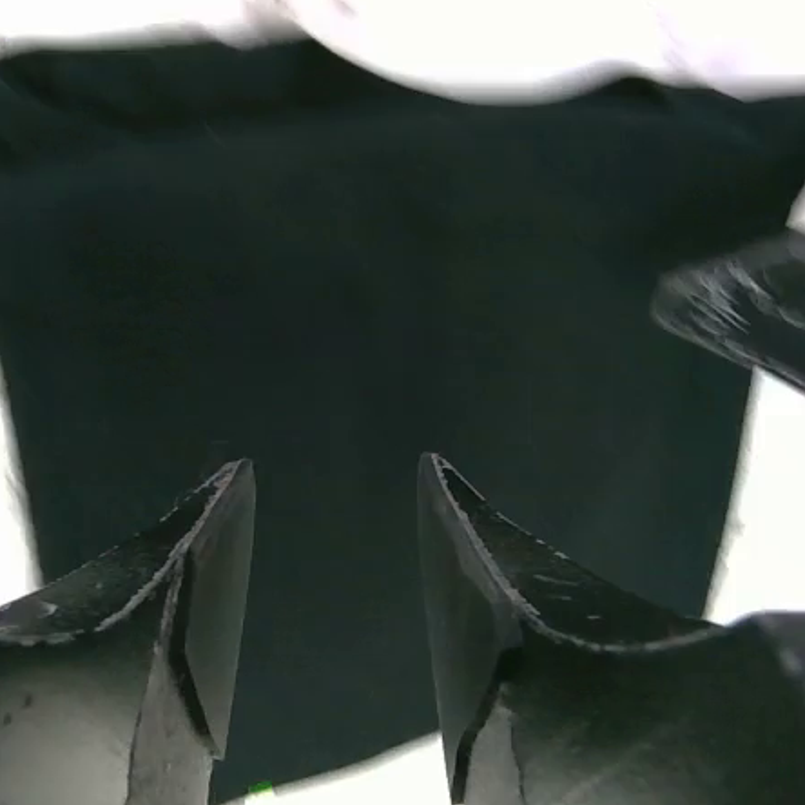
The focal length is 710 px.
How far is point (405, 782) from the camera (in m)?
0.29
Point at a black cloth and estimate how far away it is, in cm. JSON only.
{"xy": [280, 258], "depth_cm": 21.2}
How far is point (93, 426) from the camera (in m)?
0.21
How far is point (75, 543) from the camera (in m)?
0.21
